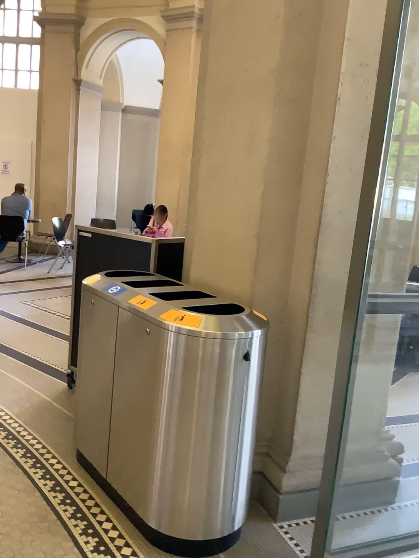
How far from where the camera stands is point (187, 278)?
3224mm

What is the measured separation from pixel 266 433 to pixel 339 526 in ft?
1.80

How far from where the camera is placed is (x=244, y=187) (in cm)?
258

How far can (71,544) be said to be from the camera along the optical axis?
7.23 feet

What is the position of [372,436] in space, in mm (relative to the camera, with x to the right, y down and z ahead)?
(848, 821, 2761)

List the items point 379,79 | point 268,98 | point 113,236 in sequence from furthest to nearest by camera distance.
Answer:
1. point 113,236
2. point 268,98
3. point 379,79

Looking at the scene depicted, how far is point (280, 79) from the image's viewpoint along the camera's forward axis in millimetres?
2377

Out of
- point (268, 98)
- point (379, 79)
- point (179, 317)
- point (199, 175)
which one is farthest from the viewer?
point (199, 175)

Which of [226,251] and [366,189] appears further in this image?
[226,251]

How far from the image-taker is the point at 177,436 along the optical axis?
211 centimetres

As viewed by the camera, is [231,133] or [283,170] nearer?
[283,170]

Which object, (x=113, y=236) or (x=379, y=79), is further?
(x=113, y=236)

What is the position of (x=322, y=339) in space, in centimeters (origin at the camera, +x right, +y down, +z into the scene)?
(53, 29, 249)

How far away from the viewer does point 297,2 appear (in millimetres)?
2320

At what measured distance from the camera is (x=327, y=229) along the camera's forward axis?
2399 mm

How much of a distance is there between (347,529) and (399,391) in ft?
6.76

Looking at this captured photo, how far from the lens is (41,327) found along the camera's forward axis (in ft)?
16.2

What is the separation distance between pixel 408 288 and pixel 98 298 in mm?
1446

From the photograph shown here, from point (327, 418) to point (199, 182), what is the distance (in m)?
1.37

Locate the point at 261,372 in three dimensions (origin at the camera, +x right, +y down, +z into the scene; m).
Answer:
(0.26, 0.47, 2.67)

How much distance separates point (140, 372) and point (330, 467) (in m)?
0.86

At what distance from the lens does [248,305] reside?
2.57 metres

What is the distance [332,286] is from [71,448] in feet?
5.57
